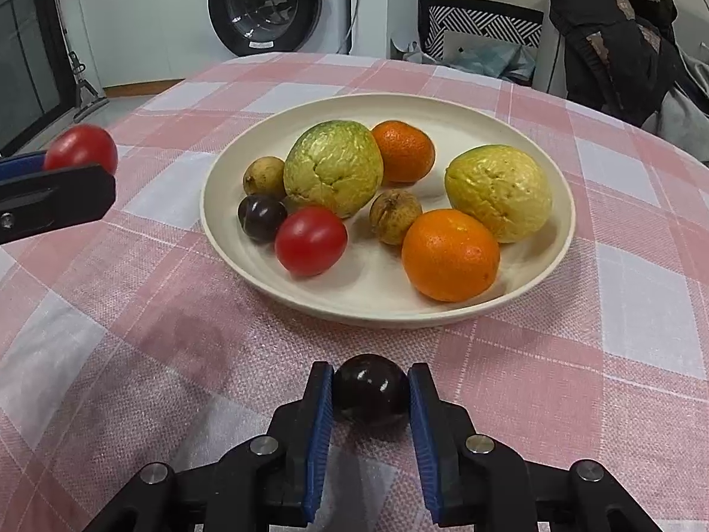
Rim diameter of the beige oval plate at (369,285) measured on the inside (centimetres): 18.9 centimetres
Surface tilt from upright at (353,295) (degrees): 89°
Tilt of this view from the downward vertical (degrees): 42°
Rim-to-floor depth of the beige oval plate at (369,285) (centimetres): 2.4 centimetres
